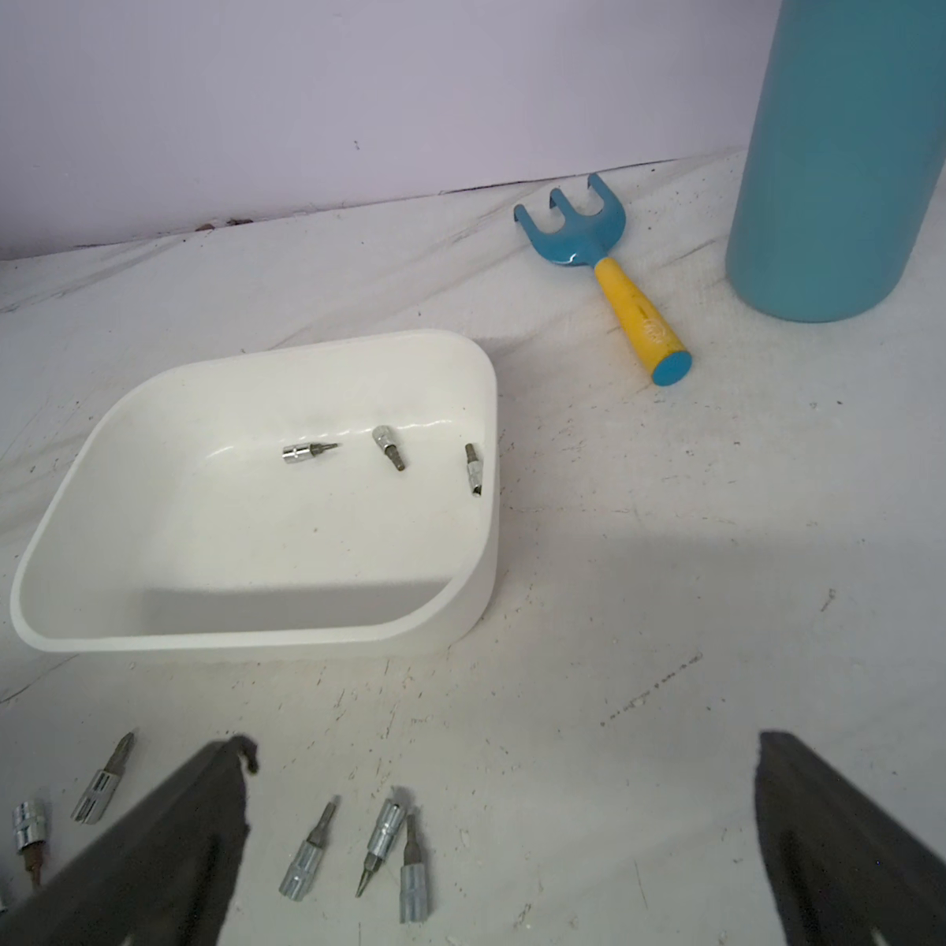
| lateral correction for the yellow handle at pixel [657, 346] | Right |
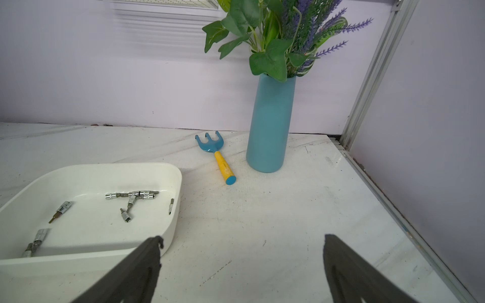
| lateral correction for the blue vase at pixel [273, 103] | Right |
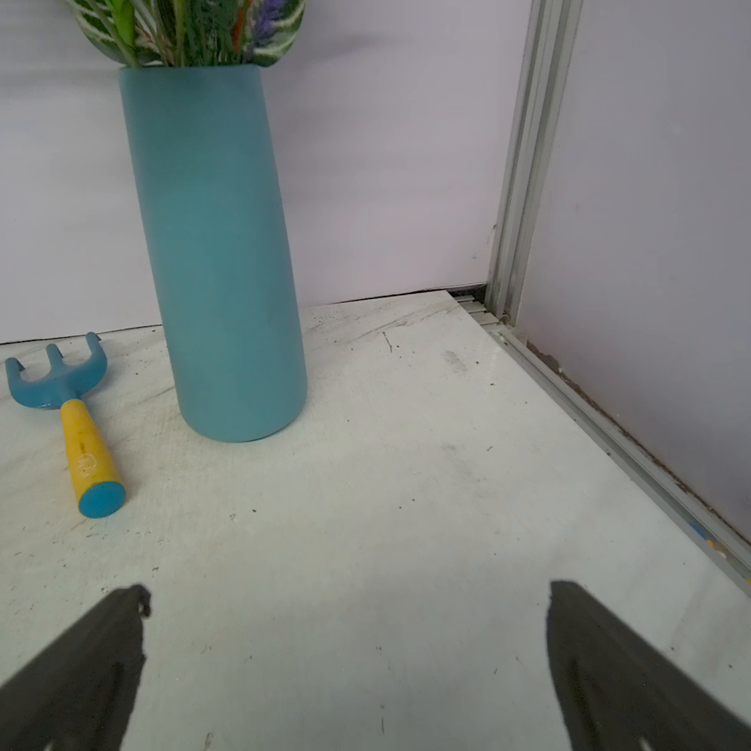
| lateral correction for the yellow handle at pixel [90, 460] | Left |
